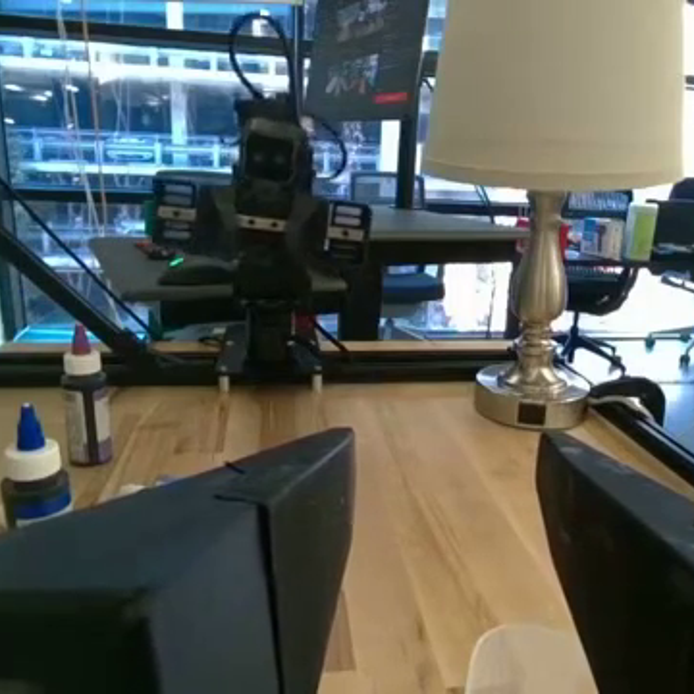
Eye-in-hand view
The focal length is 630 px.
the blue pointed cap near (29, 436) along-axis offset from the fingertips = 0.203 meters.
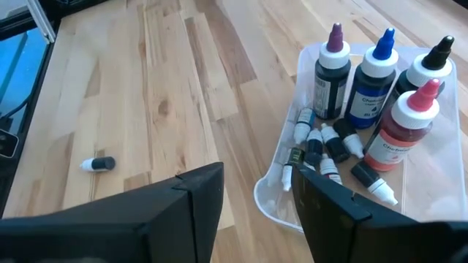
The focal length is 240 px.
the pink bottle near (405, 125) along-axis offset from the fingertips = 0.073 meters.
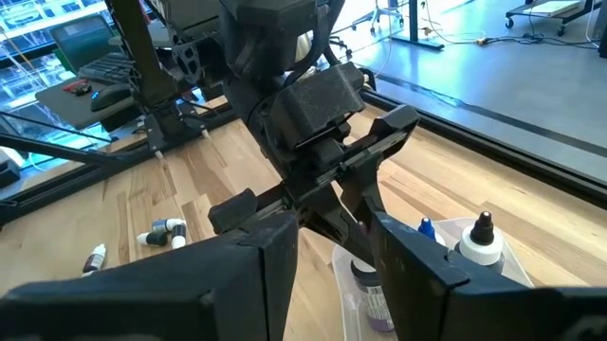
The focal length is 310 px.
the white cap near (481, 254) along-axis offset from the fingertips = 0.086 meters.
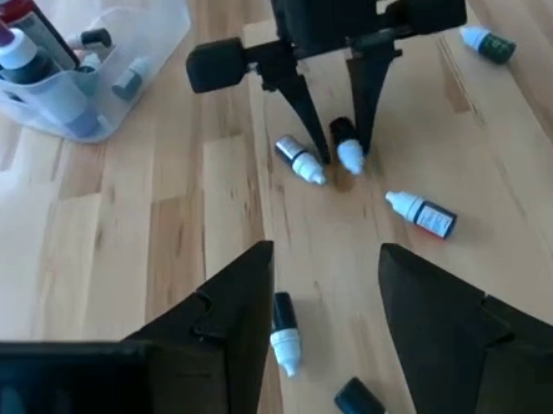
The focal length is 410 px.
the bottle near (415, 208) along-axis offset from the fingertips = 0.157 meters.
